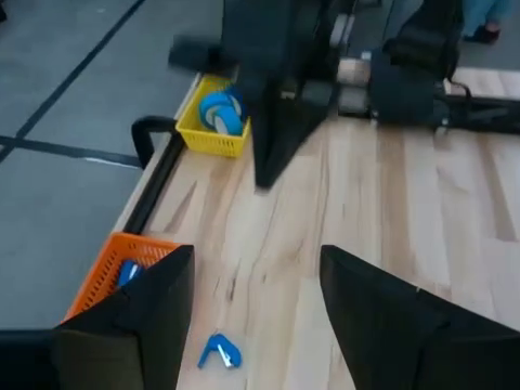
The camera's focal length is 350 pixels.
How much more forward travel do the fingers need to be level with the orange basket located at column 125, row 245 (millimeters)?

297 millimeters

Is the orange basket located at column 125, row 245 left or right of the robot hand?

Left

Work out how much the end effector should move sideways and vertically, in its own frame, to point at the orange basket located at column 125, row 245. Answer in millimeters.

140 millimeters left; 150 millimeters down

